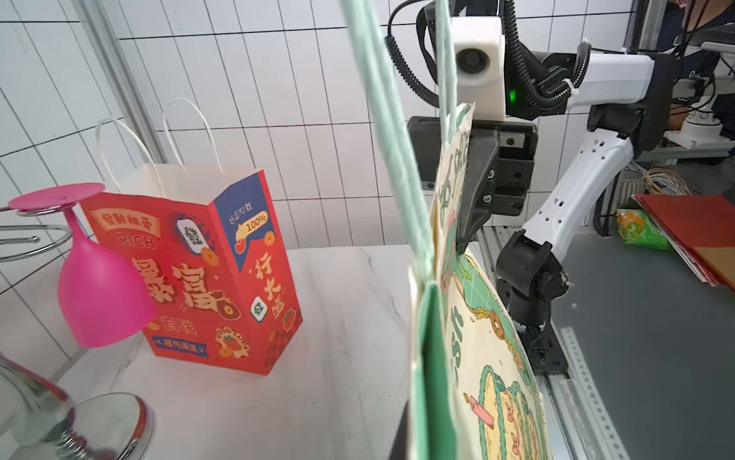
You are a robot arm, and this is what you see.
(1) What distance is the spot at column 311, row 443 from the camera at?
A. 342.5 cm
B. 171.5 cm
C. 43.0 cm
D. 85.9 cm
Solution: C.
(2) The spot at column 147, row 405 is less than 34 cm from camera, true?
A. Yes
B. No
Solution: B.
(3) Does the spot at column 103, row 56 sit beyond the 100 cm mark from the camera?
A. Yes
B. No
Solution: B.
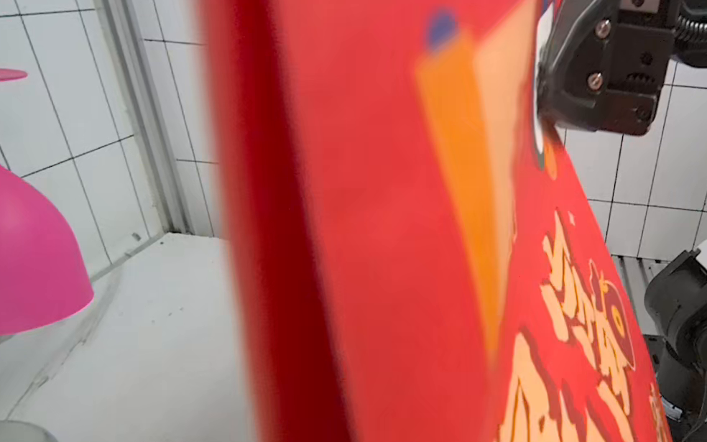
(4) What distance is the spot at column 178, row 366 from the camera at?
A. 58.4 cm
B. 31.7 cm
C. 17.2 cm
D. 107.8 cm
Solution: A.
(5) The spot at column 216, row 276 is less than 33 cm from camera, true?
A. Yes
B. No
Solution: B.
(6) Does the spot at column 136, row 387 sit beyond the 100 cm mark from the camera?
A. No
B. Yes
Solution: A.
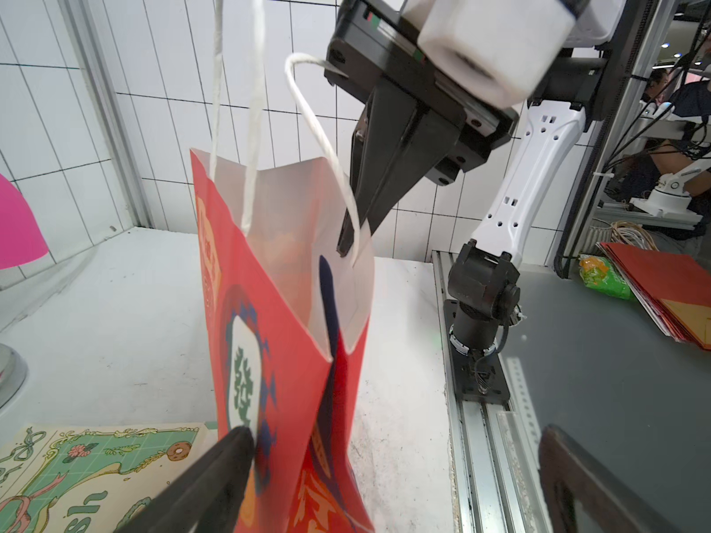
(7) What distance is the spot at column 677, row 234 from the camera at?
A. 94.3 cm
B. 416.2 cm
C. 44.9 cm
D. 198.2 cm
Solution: A.
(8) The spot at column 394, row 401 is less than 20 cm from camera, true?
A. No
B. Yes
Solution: A.
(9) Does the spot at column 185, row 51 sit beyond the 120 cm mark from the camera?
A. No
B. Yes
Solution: A.
